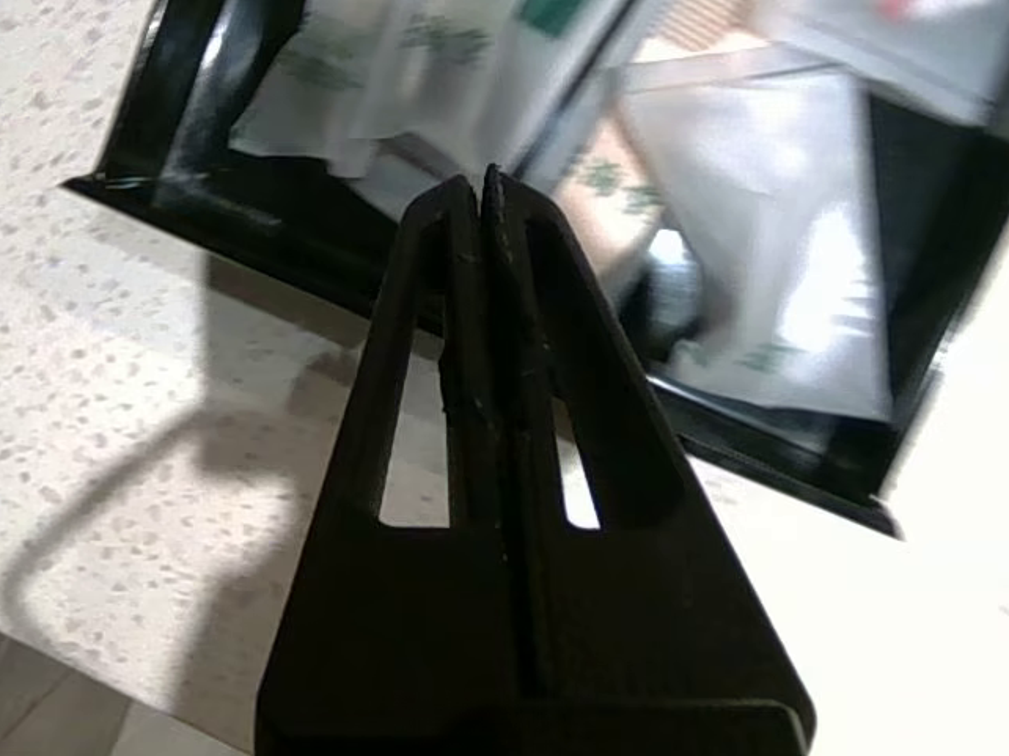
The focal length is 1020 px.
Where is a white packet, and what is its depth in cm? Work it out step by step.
Position in the image: (747, 123)
Edges: (736, 51), (774, 408)
Size in pixels = √((774 - 736)² + (408 - 51)²) = 359 px
Physical size ≈ 8.9 cm
Distance = focal length · physical size / size in pixels = 1020 · 8.9 / 359 = 25.3 cm
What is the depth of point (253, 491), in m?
0.295
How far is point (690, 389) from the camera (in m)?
0.250
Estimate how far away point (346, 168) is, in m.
0.263
